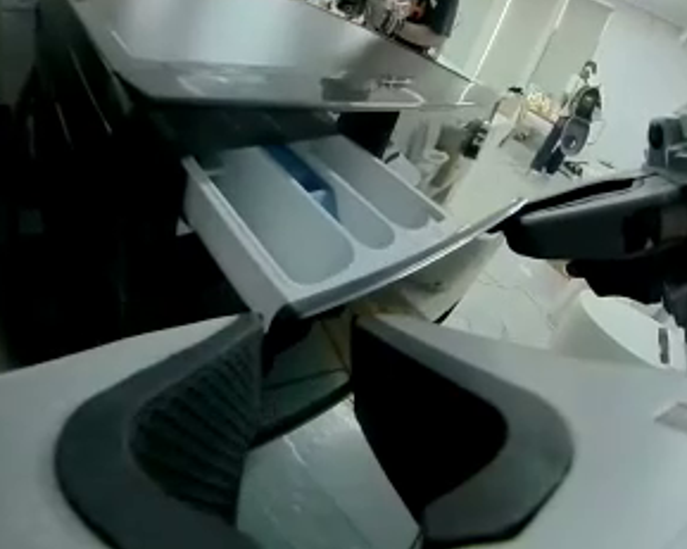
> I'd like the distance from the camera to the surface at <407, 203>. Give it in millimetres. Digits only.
214
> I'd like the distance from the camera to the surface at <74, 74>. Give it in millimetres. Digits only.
195
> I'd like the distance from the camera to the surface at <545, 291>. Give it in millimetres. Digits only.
2478
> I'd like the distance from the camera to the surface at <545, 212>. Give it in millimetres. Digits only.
206
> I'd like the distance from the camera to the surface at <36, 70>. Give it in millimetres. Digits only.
367
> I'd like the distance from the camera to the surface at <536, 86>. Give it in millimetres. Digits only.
4928
